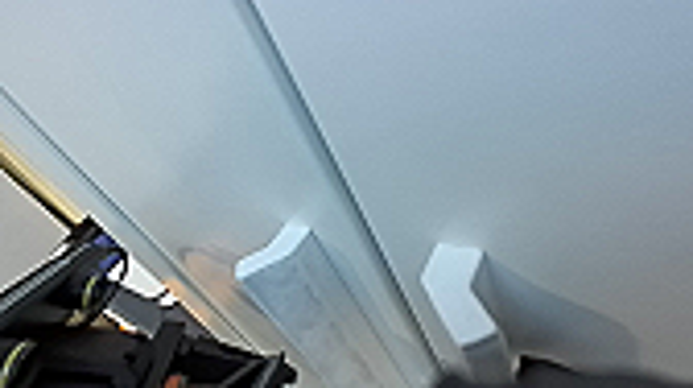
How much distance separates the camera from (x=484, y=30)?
0.065 metres

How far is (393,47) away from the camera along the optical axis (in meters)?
0.077

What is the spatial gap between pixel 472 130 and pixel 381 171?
3.0cm

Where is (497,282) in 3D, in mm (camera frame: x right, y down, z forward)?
(48, 26, 107)

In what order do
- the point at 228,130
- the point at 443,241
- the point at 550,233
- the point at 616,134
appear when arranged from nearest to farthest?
the point at 616,134, the point at 550,233, the point at 443,241, the point at 228,130

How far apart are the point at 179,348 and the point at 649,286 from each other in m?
0.230

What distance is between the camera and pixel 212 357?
8.91 inches

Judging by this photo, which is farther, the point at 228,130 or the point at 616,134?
the point at 228,130

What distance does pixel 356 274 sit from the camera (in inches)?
5.96

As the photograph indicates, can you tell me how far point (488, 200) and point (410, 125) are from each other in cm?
2.7

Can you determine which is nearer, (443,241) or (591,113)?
(591,113)

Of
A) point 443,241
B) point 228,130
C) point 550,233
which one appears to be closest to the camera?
point 550,233

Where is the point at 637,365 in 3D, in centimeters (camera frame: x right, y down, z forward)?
(8.3, 4.6, 9.8)

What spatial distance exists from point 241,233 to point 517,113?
156 millimetres

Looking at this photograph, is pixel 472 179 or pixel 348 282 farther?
pixel 348 282

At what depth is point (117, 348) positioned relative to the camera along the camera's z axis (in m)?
0.188

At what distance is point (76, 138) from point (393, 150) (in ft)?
0.802

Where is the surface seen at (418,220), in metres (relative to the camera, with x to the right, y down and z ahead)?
(0.025, 0.007, 0.109)

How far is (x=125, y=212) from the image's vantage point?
30.9cm

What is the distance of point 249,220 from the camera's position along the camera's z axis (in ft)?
0.586

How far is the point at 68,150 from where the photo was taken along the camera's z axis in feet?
0.896

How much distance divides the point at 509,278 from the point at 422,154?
4.6 centimetres

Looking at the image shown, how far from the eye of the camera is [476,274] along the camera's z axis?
99 millimetres
